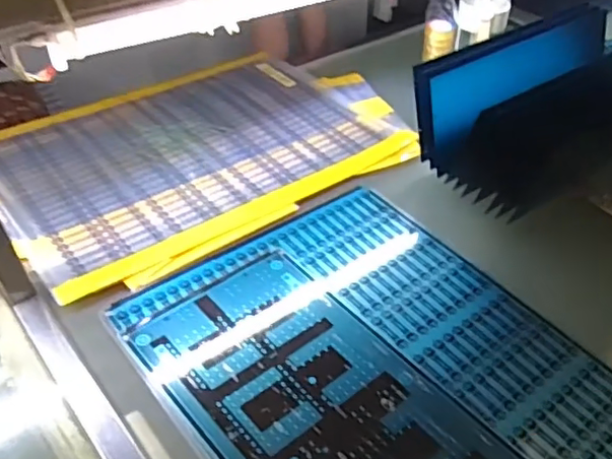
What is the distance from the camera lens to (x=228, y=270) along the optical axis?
73.6 cm

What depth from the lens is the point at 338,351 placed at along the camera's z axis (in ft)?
2.104

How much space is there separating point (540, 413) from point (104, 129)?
0.744 meters

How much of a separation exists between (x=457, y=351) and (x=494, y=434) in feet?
0.336

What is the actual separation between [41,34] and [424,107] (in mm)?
457

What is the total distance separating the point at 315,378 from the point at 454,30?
659mm

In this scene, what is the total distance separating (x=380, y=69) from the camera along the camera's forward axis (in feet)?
4.054

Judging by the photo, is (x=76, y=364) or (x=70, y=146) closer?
(x=76, y=364)

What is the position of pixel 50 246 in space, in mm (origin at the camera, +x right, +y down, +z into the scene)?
(-311, 22, 758)

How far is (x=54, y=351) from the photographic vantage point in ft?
2.150

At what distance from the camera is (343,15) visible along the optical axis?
2.147 meters

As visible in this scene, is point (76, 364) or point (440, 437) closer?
point (440, 437)

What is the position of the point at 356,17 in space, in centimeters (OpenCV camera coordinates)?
(18.9, -76.5, 222.9)

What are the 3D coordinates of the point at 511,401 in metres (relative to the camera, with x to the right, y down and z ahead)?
(0.212, 0.178, 0.590)

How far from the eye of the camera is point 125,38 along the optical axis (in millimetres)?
606

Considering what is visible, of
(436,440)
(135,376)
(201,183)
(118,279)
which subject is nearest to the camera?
(436,440)

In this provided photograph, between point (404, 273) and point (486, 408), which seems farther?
point (404, 273)

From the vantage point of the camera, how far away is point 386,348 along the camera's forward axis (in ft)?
2.108

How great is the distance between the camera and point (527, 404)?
589mm

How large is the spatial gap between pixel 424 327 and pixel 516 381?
0.378ft

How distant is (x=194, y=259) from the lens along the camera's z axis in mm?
753

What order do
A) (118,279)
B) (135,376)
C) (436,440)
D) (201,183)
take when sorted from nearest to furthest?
(436,440)
(135,376)
(118,279)
(201,183)

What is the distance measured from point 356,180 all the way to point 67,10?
1.405 feet
